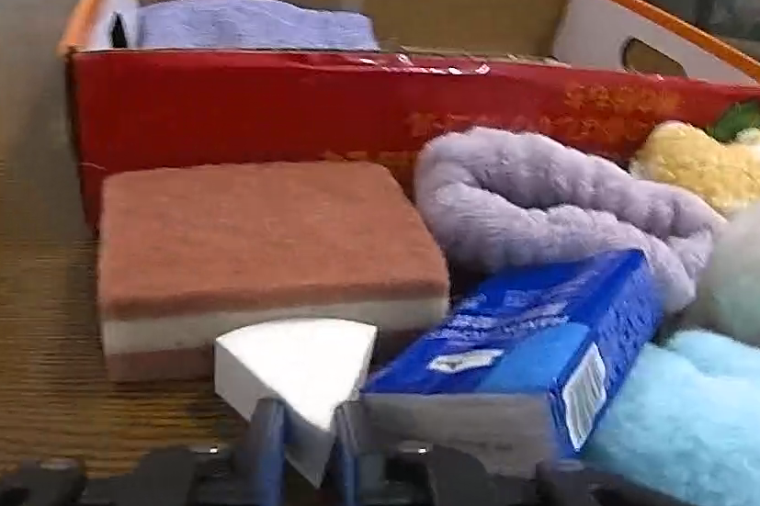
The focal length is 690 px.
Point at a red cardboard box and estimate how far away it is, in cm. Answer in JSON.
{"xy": [465, 31], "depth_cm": 46.4}
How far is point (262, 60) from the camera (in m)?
0.22
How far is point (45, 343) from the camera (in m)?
0.20
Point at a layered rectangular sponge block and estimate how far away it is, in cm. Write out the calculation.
Location: (205, 251)
Opposite edges: (98, 279), (440, 253)
Size in pixels = √((440 − 98)² + (279 − 253)²) = 343 px
True size ≈ 9.7 cm
Distance = focal length × true size / size in pixels = 690 × 9.7 / 343 = 19.5 cm
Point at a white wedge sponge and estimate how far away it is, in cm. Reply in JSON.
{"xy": [302, 363], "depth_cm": 16.9}
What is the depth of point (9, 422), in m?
0.17
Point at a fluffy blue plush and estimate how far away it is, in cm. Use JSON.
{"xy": [710, 421], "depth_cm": 14.0}
